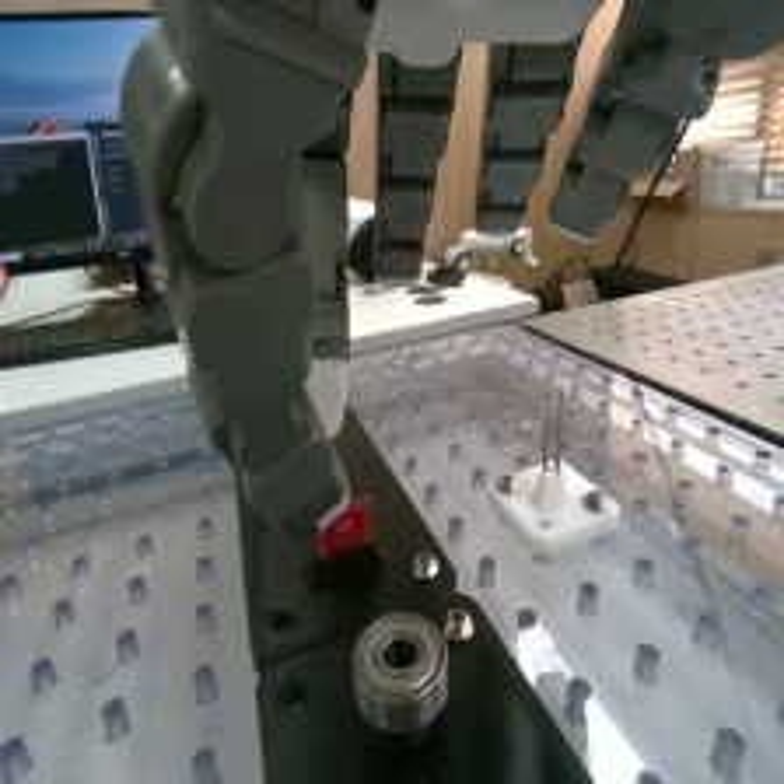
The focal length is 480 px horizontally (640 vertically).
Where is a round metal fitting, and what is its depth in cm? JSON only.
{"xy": [400, 663], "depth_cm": 12.0}
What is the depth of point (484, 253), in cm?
275.4
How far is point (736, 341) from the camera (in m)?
0.354
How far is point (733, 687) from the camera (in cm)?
12.9
